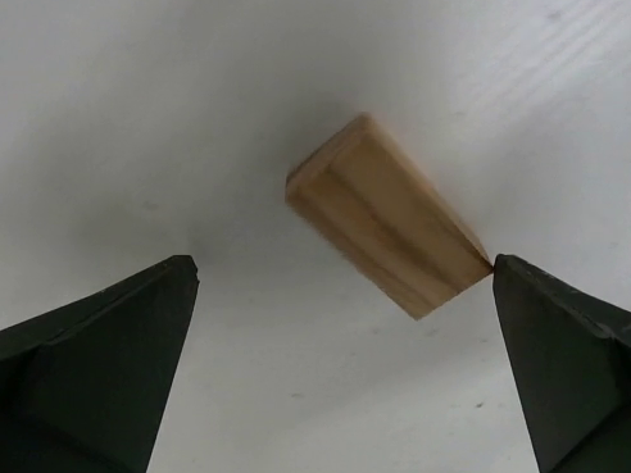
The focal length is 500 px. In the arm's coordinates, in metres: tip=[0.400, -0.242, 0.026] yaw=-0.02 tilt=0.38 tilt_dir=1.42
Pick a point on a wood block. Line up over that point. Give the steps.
Wood block: at (358, 190)
Where the gripper would land: (340, 252)
Offset right in the image ≈ 0.005 m
Offset up in the image ≈ 0.027 m
Image right, in the arm's axes = (cos(yaw), sin(yaw)) = (cos(-0.02), sin(-0.02)) = (1.000, -0.020)
Image up, in the arm's axes = (-sin(yaw), cos(yaw)) = (0.020, 1.000)
Move = offset right * image right + offset up * image up = 0.005 * (1.000, -0.020) + 0.027 * (0.020, 1.000) = (0.006, 0.027) m
Goal = tip + move = (0.400, -0.242) + (0.006, 0.027) = (0.406, -0.215) m
Distance to move = sqrt(0.006^2 + 0.027^2) = 0.028 m
Lined up before the move (within 0.02 m)? 0.028 >= 0.02, so no
